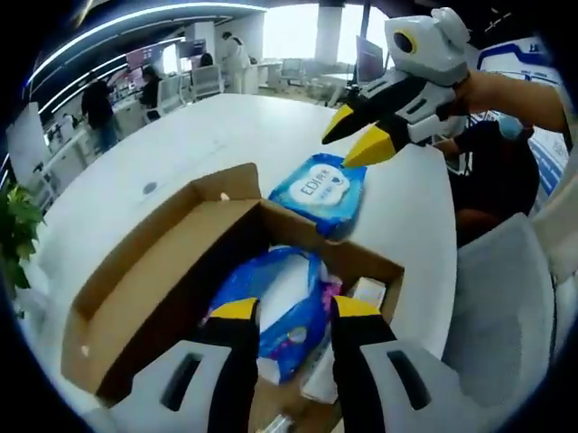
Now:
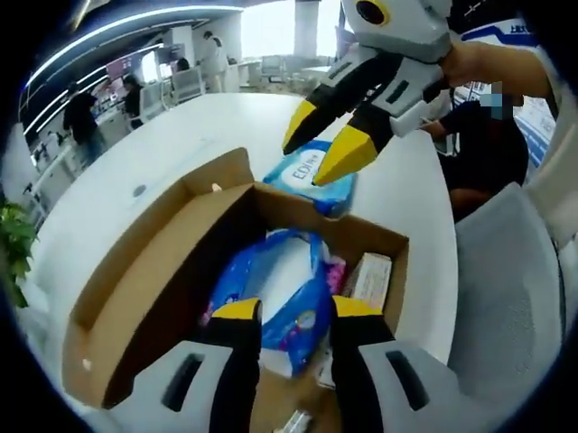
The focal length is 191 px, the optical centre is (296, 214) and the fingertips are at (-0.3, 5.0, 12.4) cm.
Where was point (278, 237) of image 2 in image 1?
[279, 254]
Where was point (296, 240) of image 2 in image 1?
[297, 257]
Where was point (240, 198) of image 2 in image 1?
[247, 212]
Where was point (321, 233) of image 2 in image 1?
[321, 253]
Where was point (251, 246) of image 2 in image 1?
[253, 260]
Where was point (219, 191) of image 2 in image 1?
[227, 201]
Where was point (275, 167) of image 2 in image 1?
[285, 179]
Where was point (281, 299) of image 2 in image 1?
[276, 314]
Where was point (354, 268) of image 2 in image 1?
[348, 290]
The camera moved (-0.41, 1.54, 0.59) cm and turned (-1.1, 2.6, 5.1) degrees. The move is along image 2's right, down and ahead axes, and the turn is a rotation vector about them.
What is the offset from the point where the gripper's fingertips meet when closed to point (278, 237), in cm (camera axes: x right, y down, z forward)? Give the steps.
Match in image 1: (279, 254)
Lens distortion: small
With the camera's turn undone = (279, 254) rotated by (1.1, -2.6, -5.1) degrees = (274, 252)
Shift in y = 252 - 237 = 15 px
Pixels from centre = 252 - 214 = 38 px
Depth = (focal length · move down - pixels from centre · move ahead) / shift = (191 · 1.54 - 38 · 0.59) / 15 = (294.14 - 22.42) / 15 = 271.72 / 15 = 18.1 cm
Right of the camera = (x - centre x) · depth / focal length = (278 - 296) · 18.1 / 191 = -1.7 cm
Down from the camera = (y - centre y) · depth / focal length = (237 - 214) · 18.1 / 191 = 2.2 cm
Offset = (right, down, depth) - fingertips = (-1.7, 2.2, 18.1) - (-0.3, 5.0, 12.4) = (-1.4, -2.8, 5.7) cm
If I closed now, would that point be between the fingertips? no
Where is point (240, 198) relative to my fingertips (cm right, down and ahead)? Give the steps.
Match in image 1: (247, 212)
Lens distortion: too large to triangulate
Depth ≈ 16.8 cm
Right of the camera = (x - centre x) · depth / focal length = (240 - 296) · 16.8 / 191 = -4.9 cm
Down from the camera = (y - centre y) · depth / focal length = (198 - 214) · 16.8 / 191 = -1.4 cm
Offset = (right, down, depth) - fingertips = (-4.9, -1.4, 16.8) - (-0.3, 5.0, 12.4) = (-4.6, -6.4, 4.4) cm
If I closed now, would that point be between the fingertips? no
